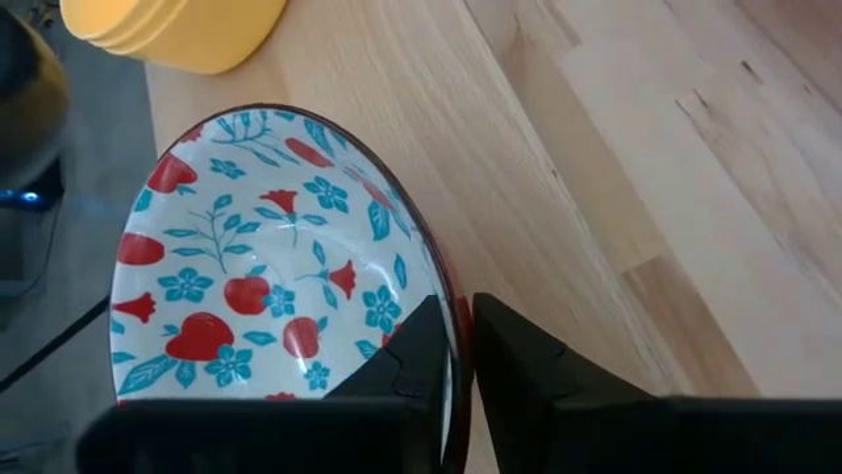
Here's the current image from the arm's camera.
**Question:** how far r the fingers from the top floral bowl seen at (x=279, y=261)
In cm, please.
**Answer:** 7.6 centimetres

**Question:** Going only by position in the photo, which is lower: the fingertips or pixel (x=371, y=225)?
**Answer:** the fingertips

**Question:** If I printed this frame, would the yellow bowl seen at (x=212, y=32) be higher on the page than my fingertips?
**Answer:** yes

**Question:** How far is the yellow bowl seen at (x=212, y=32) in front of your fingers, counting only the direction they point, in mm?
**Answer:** 120 millimetres

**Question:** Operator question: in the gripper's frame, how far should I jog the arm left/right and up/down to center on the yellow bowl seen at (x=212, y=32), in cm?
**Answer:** 10.9 centimetres left / 8.0 centimetres up

